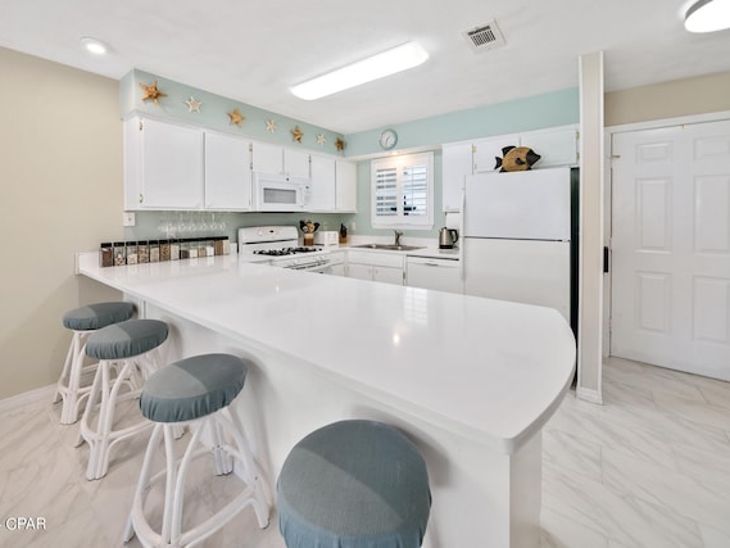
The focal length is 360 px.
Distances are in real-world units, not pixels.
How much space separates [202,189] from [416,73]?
201cm

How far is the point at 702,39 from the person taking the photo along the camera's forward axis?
2253 millimetres

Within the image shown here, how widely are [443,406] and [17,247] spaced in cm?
317

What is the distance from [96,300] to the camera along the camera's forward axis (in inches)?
112

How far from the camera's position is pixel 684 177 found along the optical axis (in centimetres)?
296

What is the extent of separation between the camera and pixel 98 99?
2.77 meters

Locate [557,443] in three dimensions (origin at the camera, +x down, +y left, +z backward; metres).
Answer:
(0.99, -1.13, -2.10)

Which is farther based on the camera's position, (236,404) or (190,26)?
(190,26)

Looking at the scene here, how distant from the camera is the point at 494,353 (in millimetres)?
950

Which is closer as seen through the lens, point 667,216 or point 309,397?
point 309,397

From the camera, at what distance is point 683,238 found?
3.00 m

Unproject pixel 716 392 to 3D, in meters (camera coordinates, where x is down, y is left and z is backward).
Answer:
(0.89, -2.64, -2.69)

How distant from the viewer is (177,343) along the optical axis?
214cm

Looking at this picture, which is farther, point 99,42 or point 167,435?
point 99,42

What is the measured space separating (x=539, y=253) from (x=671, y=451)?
4.68 ft

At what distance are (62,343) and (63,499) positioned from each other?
1.47 metres

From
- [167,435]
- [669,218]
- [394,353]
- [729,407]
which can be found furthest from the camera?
[669,218]

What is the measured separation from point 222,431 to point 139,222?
6.71 ft

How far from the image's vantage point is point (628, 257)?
10.7ft

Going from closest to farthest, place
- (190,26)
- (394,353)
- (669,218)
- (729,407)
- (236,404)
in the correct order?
(394,353)
(236,404)
(190,26)
(729,407)
(669,218)

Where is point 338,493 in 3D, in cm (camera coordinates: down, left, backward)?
(49, 6, -81)

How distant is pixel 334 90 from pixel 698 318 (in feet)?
11.6

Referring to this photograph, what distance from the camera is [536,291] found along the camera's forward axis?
2806mm
